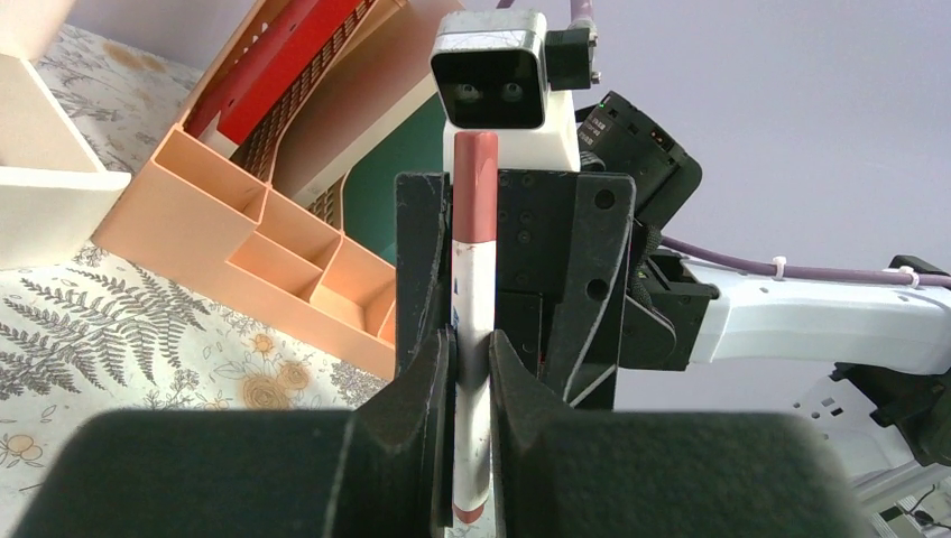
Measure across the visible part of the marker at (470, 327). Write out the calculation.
True size ~ 1.0 cm
Edge pixels: (454, 327), (492, 328)
Size in pixels = sqrt((492 - 454)**2 + (328 - 327)**2) = 38 px
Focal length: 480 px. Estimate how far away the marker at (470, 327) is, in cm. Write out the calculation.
Distance = focal length * true size / size in pixels = 480 * 1.0 / 38 = 12.6 cm
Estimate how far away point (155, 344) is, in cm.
34.2
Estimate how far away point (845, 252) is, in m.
0.643
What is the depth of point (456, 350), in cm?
12.7
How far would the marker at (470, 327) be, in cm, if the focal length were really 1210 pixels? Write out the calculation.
Distance = focal length * true size / size in pixels = 1210 * 1.0 / 38 = 31.8 cm
